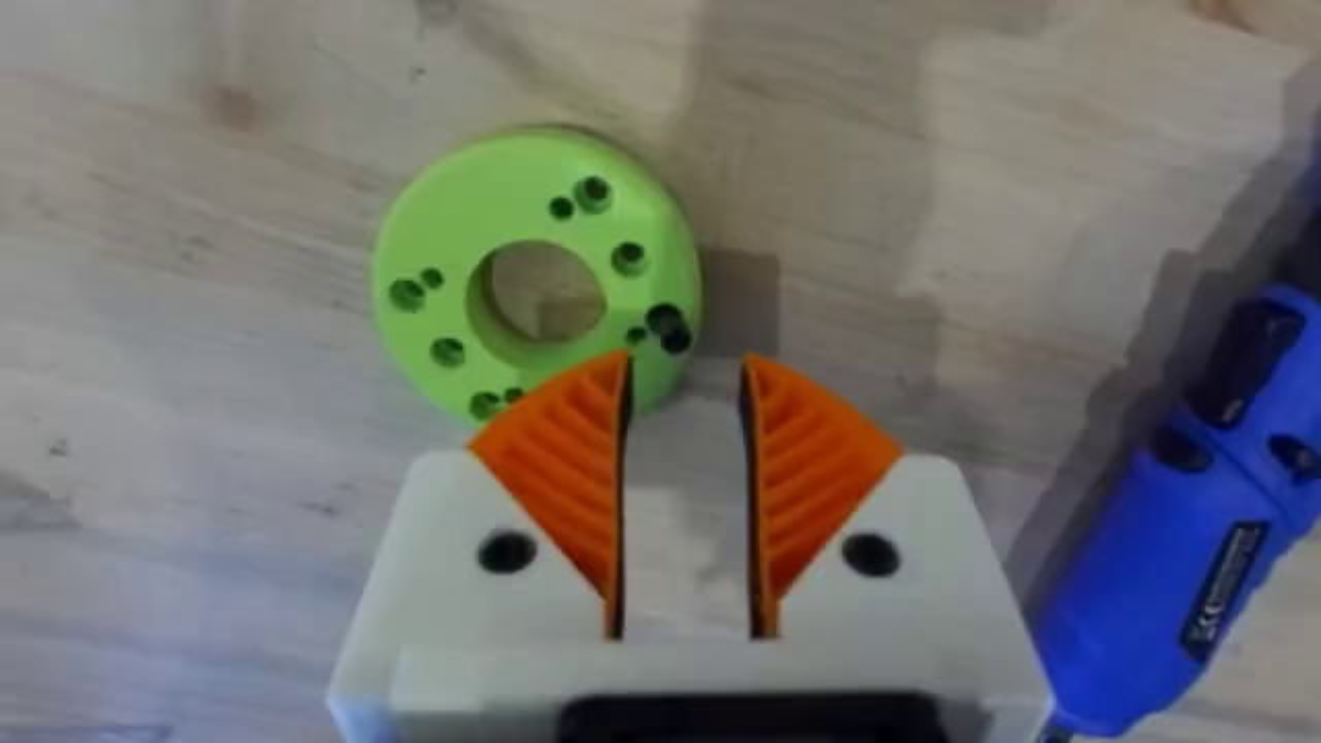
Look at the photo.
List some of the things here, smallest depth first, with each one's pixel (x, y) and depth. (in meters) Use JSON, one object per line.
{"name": "green round disc", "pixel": [574, 190], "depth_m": 0.191}
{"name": "blue power tool", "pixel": [1202, 514], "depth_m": 0.208}

